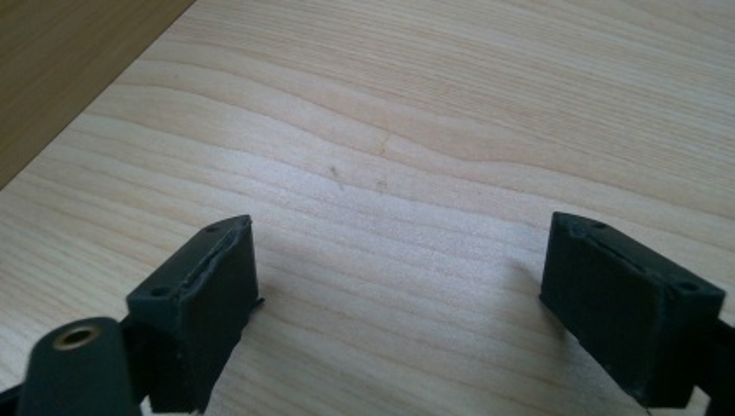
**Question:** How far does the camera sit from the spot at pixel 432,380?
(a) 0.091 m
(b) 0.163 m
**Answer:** a

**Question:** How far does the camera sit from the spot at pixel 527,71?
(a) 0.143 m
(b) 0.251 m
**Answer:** a

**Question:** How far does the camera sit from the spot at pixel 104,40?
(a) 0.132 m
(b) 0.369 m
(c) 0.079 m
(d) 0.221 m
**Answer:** a

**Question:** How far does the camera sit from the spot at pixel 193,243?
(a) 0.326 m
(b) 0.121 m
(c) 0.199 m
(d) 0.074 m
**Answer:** d

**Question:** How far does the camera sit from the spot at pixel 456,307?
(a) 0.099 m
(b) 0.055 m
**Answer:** a

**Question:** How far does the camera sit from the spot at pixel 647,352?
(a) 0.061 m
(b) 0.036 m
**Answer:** a

